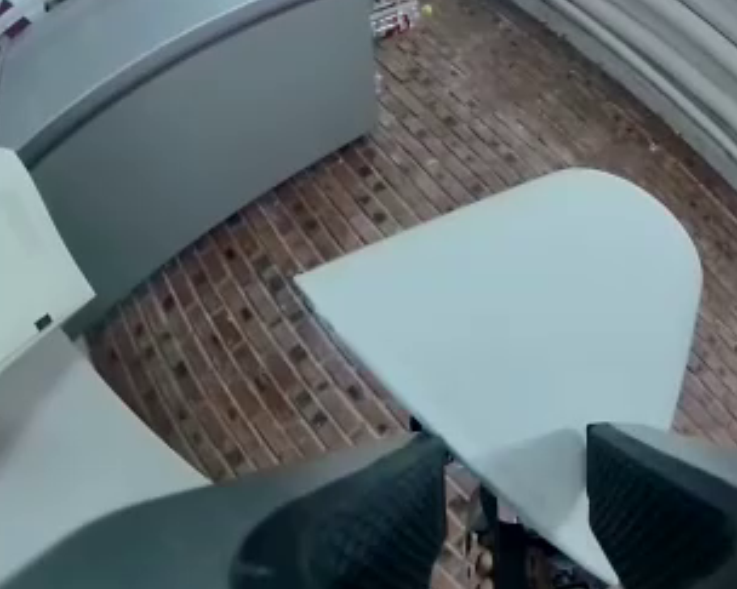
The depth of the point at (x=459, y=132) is 120.0 centimetres.
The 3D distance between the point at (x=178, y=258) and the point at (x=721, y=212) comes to 196.6 centimetres.
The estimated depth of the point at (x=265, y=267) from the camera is 113.6 centimetres.
